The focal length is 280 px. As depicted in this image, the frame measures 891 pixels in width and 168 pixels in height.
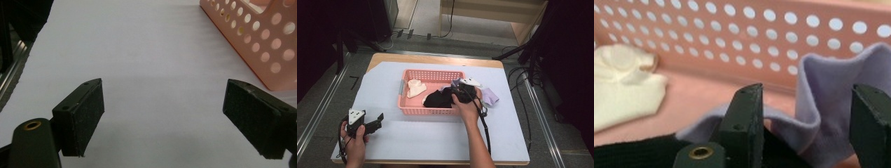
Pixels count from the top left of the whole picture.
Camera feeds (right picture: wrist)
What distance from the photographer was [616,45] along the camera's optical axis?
0.279m

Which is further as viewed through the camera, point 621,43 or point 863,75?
point 621,43

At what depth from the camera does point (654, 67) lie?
0.890ft

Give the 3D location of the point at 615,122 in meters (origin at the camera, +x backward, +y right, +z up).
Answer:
(-0.234, -0.097, -0.030)

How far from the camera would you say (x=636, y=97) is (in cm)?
24.4

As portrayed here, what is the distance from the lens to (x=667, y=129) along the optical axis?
227mm

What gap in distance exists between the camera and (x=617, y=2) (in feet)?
0.813

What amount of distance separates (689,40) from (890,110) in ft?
0.633

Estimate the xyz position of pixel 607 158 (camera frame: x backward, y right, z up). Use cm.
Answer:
(-15.6, -6.9, -3.9)

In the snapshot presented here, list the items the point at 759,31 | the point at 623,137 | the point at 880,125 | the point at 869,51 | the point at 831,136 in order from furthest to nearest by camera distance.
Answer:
the point at 623,137, the point at 759,31, the point at 831,136, the point at 869,51, the point at 880,125

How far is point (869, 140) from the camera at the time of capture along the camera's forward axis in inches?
3.18

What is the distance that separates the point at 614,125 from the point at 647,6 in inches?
3.87

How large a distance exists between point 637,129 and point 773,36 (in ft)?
0.419

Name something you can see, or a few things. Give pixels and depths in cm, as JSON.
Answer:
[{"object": "lavender sock", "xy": [835, 98], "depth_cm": 13.8}, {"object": "cream sock", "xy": [600, 96], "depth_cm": 24.6}]

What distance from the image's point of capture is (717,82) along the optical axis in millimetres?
249

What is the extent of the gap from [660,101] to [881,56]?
0.178 m

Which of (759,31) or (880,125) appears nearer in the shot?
(880,125)

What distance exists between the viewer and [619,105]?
0.241 m
